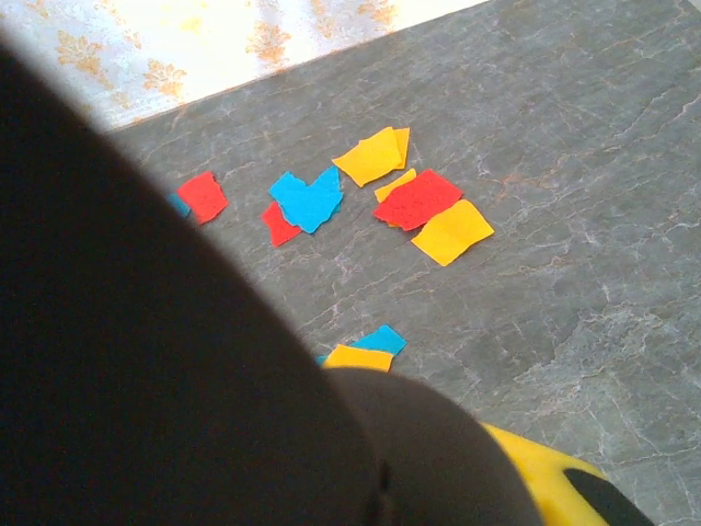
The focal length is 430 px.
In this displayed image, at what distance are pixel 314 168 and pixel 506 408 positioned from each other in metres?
0.28

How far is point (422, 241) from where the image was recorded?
1.119 feet

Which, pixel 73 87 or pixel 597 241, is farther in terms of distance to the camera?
pixel 73 87

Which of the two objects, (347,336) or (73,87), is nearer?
(347,336)

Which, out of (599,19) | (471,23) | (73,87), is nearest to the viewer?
(599,19)

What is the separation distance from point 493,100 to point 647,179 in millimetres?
152

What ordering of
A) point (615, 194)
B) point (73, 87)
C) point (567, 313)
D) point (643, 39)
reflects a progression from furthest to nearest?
point (73, 87)
point (643, 39)
point (615, 194)
point (567, 313)

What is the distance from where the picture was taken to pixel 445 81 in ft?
1.42

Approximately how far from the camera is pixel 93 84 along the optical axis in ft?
1.76

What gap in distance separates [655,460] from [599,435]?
2.7cm

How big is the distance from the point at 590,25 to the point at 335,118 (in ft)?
0.87

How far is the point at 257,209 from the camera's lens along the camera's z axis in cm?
41.7

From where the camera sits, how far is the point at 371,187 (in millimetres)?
388

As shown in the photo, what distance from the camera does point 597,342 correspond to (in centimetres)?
26.7

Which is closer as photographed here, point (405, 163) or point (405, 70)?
point (405, 163)

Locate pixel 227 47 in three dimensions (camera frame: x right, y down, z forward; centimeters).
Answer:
(-15.3, -25.3, 50.9)

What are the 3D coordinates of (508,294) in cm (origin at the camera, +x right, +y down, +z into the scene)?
(10.8, 2.4, 30.0)

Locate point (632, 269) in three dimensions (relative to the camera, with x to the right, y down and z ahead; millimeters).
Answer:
(185, 6, 283)

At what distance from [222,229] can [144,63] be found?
0.869 feet

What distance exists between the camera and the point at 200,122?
0.53 m

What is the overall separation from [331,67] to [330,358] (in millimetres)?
355

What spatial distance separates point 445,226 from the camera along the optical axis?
0.34m

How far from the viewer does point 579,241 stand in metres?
0.30
